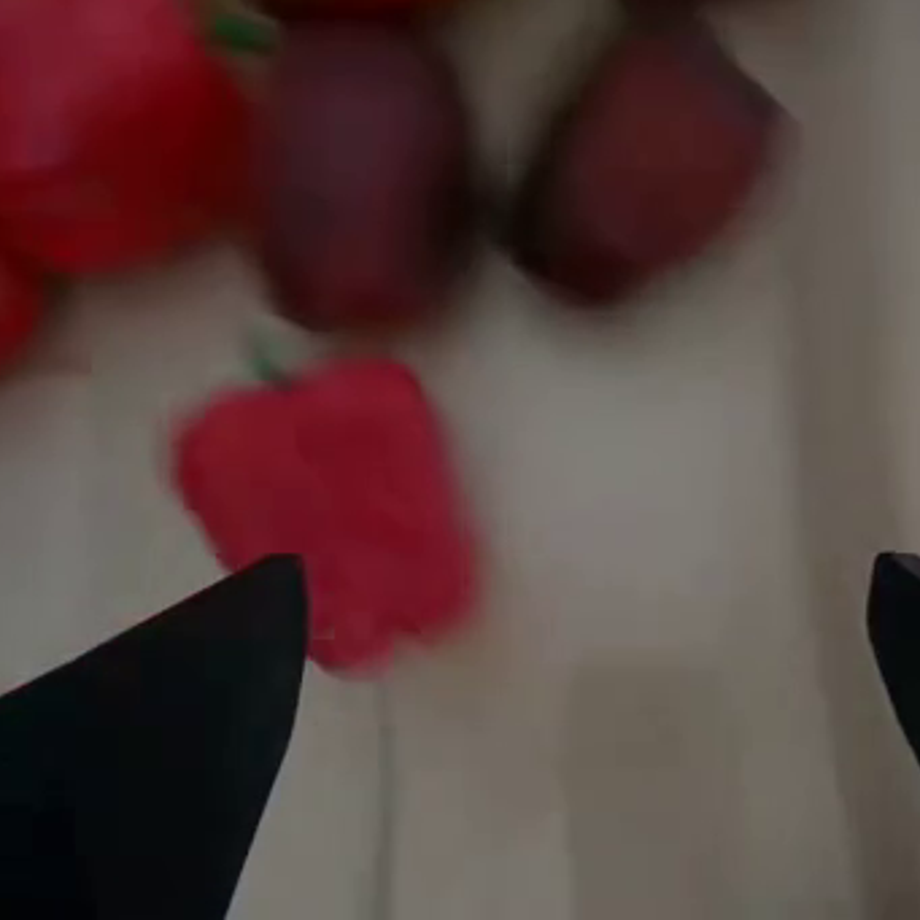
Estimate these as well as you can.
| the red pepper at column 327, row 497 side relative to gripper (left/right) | Left. |
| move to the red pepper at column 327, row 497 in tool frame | 0.050 m to the left, 0.022 m down, 0.076 m forward. |
